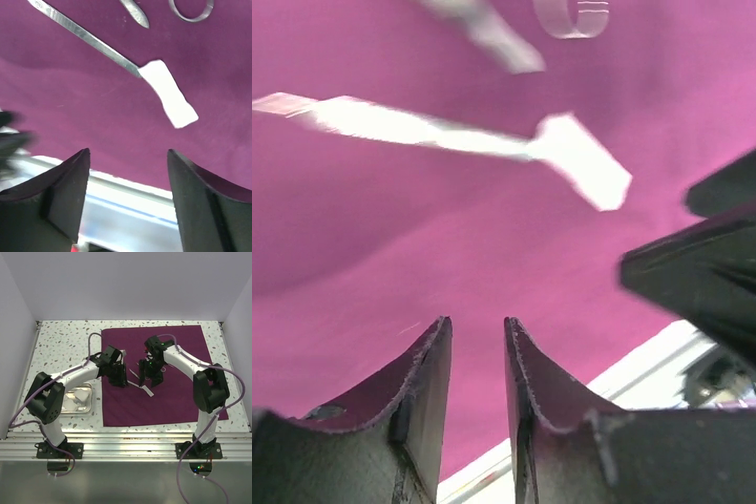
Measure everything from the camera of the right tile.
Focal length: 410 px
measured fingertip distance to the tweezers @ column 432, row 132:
8.4 cm
